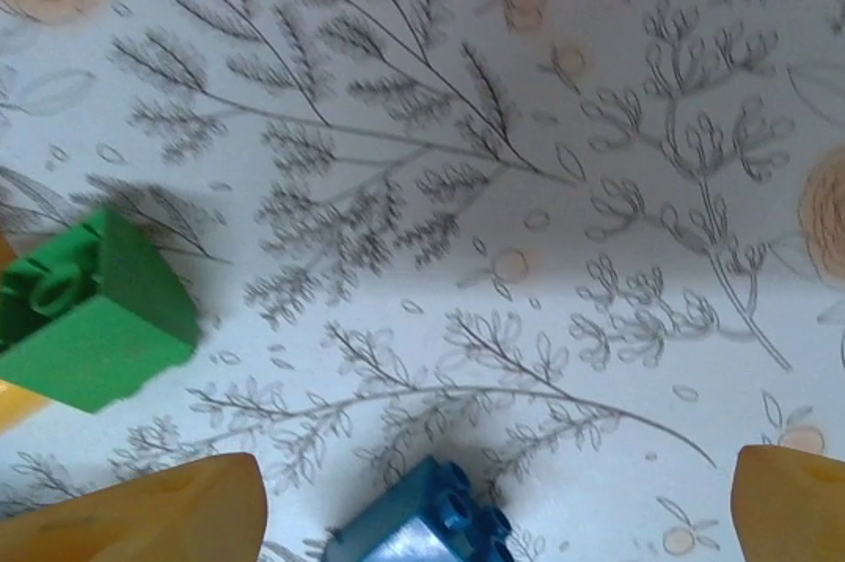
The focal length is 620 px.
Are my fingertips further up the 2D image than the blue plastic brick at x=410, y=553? Yes.
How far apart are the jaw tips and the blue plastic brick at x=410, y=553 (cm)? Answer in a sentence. The straight-line distance between the gripper tips and the blue plastic brick at x=410, y=553 is 5.4 cm.
